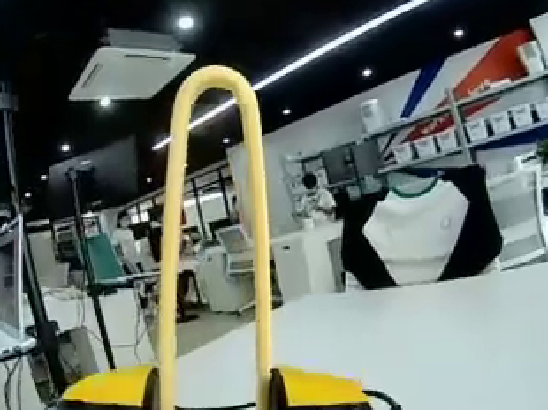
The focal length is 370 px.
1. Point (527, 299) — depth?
0.54 m
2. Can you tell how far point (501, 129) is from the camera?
3.82 m
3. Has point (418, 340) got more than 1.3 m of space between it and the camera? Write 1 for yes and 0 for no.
0
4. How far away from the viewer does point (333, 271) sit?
3.65 m
